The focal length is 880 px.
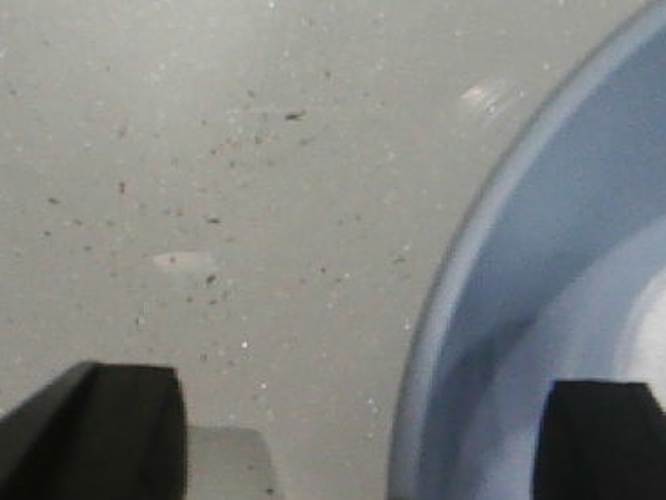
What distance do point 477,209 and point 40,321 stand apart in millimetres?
89

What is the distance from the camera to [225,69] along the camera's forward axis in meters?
0.149

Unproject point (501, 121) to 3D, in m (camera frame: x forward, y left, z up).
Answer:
(0.149, -0.029, 0.022)

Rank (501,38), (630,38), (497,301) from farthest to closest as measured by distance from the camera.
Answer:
1. (501,38)
2. (497,301)
3. (630,38)

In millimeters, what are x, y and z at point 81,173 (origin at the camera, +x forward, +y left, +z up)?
(151, 42, 13)

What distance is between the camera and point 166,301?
15.3cm

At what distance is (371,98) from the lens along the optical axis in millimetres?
149

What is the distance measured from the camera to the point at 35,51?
0.149 metres

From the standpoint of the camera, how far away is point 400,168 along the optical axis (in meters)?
0.150

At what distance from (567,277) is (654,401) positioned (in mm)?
39

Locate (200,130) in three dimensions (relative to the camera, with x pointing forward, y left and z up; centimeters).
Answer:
(15.0, 2.2, 2.0)

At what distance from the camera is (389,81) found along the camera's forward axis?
14.8 cm

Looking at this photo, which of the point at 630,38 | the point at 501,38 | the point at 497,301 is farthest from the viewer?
the point at 501,38

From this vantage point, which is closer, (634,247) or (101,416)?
(101,416)

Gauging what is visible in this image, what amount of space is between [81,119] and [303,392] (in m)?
0.060

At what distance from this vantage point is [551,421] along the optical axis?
0.109 metres

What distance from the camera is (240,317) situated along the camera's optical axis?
0.501 ft

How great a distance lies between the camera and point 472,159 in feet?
0.489

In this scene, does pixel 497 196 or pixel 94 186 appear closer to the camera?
pixel 497 196

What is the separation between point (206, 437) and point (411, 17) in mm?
80

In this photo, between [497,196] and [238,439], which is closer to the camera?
[497,196]

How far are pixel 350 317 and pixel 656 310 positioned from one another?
0.053 m

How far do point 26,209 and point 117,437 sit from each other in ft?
0.220
